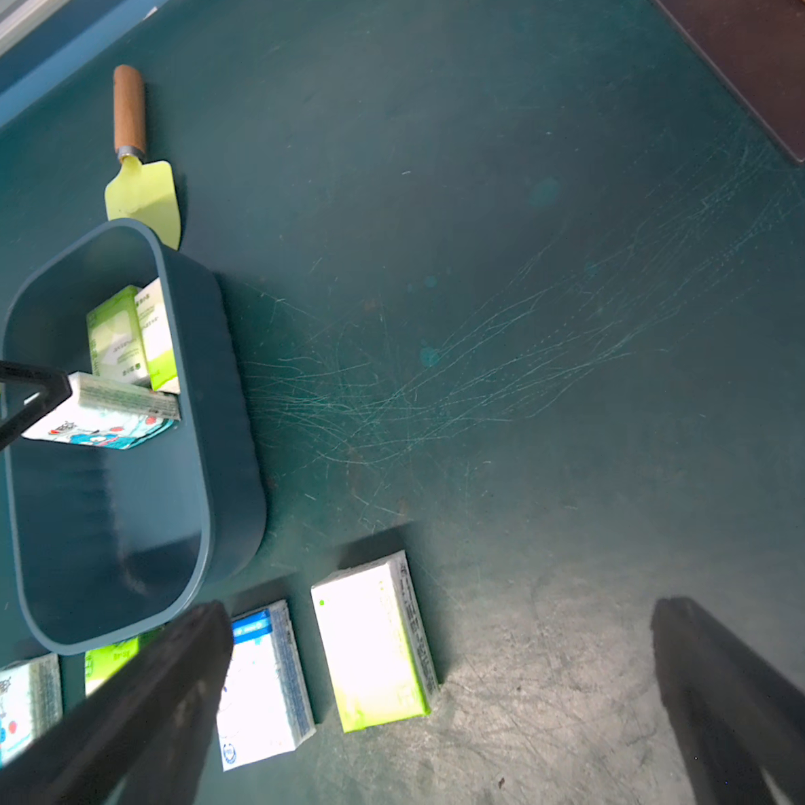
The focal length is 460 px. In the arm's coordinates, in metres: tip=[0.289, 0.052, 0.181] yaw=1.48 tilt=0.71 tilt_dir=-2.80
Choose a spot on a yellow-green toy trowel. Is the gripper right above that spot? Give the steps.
Yellow-green toy trowel: pixel (142, 195)
Spot straight below the gripper: (539, 528)
Offset right in the image ≈ -0.317 m
Offset up in the image ≈ 0.239 m
Image right, in the arm's axes = (cos(yaw), sin(yaw)) = (cos(1.48), sin(1.48)) = (0.091, 0.996)
Image up, in the arm's axes = (-sin(yaw), cos(yaw)) = (-0.996, 0.091)
Move = offset right · image right + offset up · image up = -0.317 · (0.091, 0.996) + 0.239 · (-0.996, 0.091) = (-0.267, -0.294) m
Target = tip + move = (0.289, 0.052) + (-0.267, -0.294) = (0.022, -0.242) m
Length of the move = √((-0.267)² + (-0.294)²) = 0.397 m
Lined up (within 0.02 m)? 0.397 ≥ 0.02, so no
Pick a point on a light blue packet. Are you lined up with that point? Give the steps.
Light blue packet: pixel (104, 416)
Spot straight below the gripper: (539, 528)
Offset right in the image ≈ -0.272 m
Offset up in the image ≈ 0.061 m
Image right, in the arm's axes = (cos(yaw), sin(yaw)) = (cos(1.48), sin(1.48)) = (0.091, 0.996)
Image up, in the arm's axes = (-sin(yaw), cos(yaw)) = (-0.996, 0.091)
Move = offset right · image right + offset up · image up = -0.272 · (0.091, 0.996) + 0.061 · (-0.996, 0.091) = (-0.086, -0.265) m
Target = tip + move = (0.289, 0.052) + (-0.086, -0.265) = (0.203, -0.213) m
Length of the move = √((-0.086)² + (-0.265)²) = 0.279 m
Lined up (within 0.02 m)? 0.279 ≥ 0.02, so no
